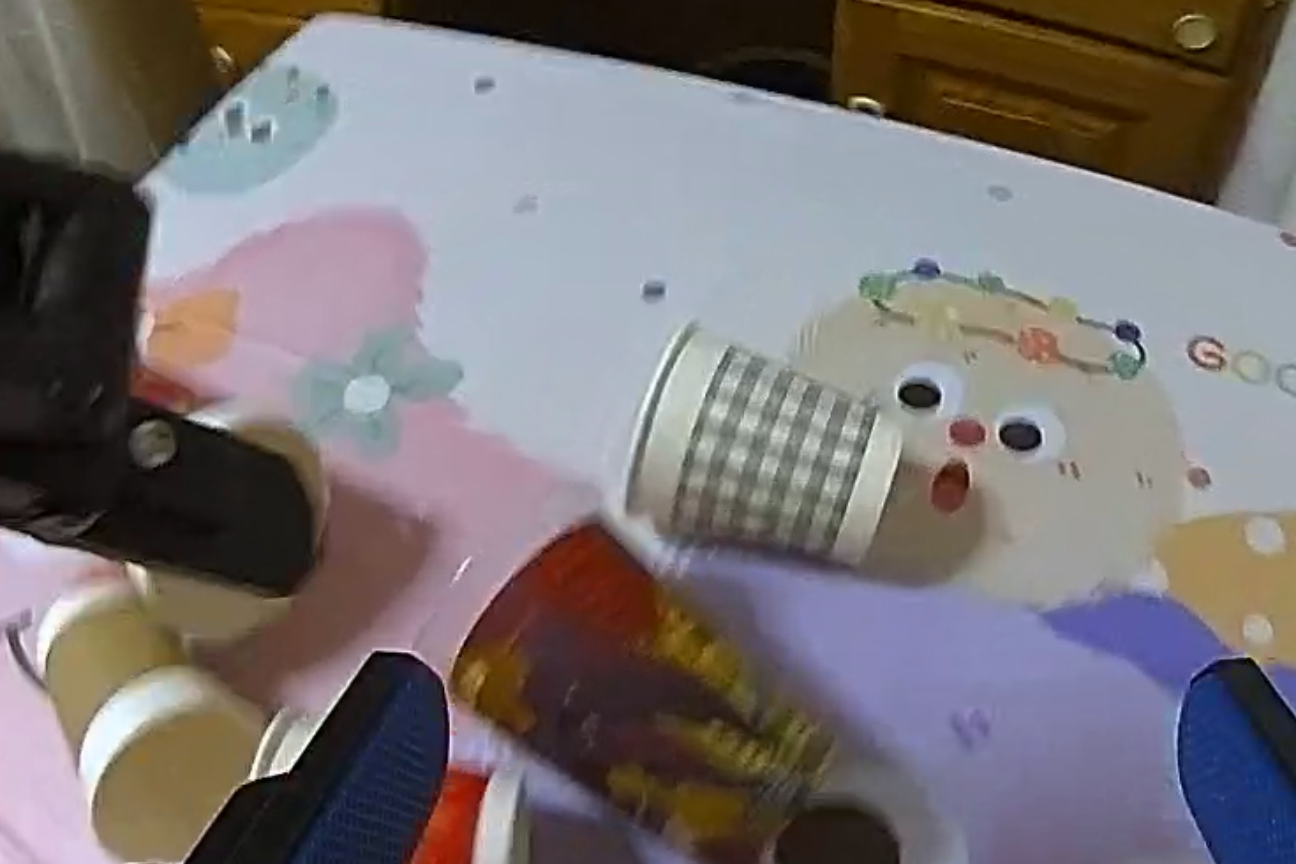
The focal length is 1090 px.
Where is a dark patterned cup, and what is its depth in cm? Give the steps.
Pixel: (646, 702)
Endpoints: (498, 592), (799, 810)
Size in pixels = √((799 - 498)² + (810 - 592)²) = 372 px
Actual size ≈ 12.9 cm
Depth = focal length × actual size / size in pixels = 1090 × 12.9 / 372 = 37.8 cm
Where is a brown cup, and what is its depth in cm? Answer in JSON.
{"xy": [134, 702], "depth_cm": 31.8}
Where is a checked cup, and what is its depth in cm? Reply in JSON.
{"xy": [769, 446], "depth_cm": 43.9}
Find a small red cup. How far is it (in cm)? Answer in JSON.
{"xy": [461, 852], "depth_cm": 32.4}
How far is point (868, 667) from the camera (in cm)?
42.8
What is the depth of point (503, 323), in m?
0.539
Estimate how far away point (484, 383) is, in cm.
51.5
